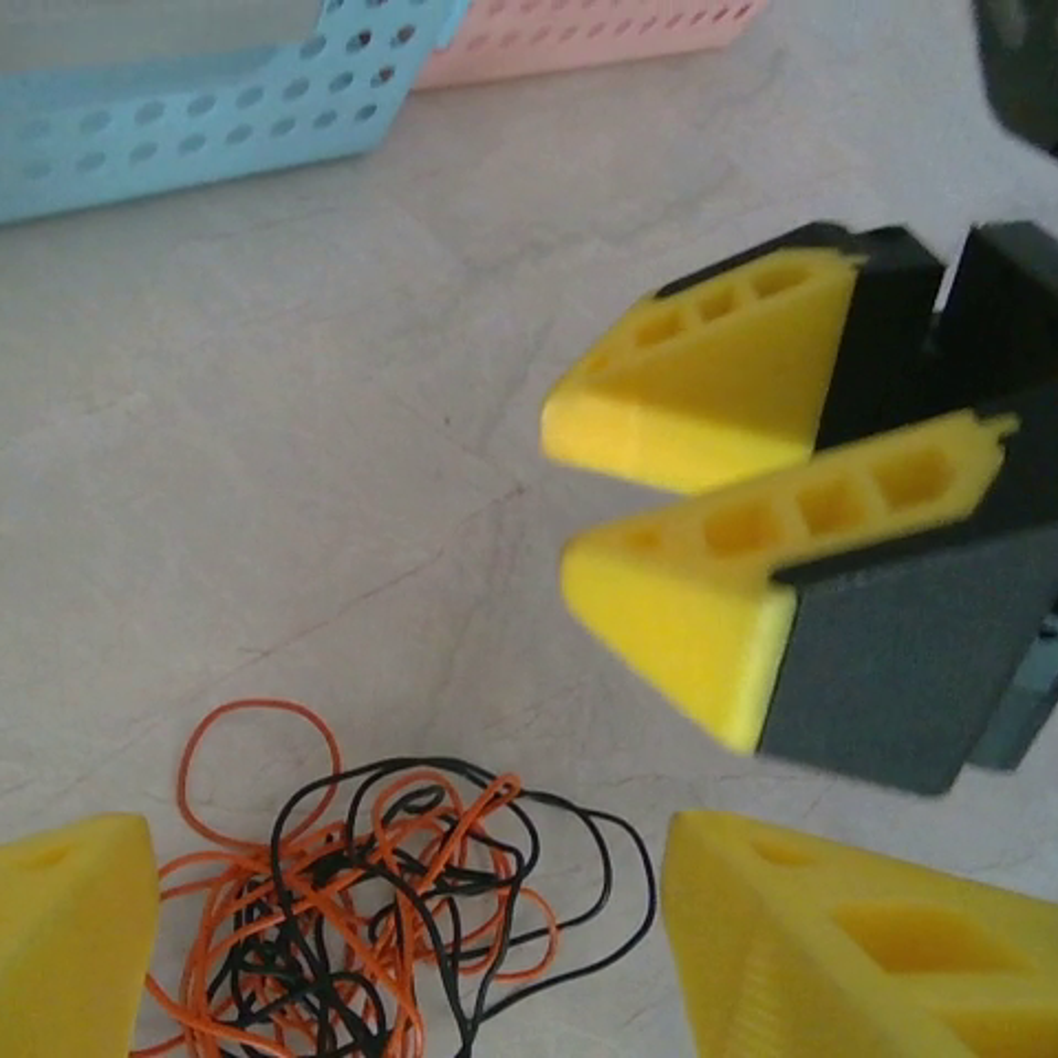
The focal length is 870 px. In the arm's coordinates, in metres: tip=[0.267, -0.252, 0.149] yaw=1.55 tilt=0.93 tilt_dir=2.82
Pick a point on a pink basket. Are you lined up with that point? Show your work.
Pink basket: pixel (510, 38)
Where the gripper would land if lowered vertically: (219, 888)
Offset right in the image ≈ 0.076 m
Offset up in the image ≈ 0.280 m
Image right, in the arm's axes = (cos(yaw), sin(yaw)) = (cos(1.55), sin(1.55)) = (0.021, 1.000)
Image up, in the arm's axes = (-sin(yaw), cos(yaw)) = (-1.000, 0.021)
Move = offset right × image right + offset up × image up = 0.076 × (0.021, 1.000) + 0.280 × (-1.000, 0.021) = (-0.278, 0.082) m
New position = tip + move = (0.267, -0.252) + (-0.278, 0.082) = (-0.011, -0.170) m
Distance to move = √((-0.278)² + 0.082²) = 0.290 m
Lined up (within 0.02 m)? 0.290 ≥ 0.02, so no
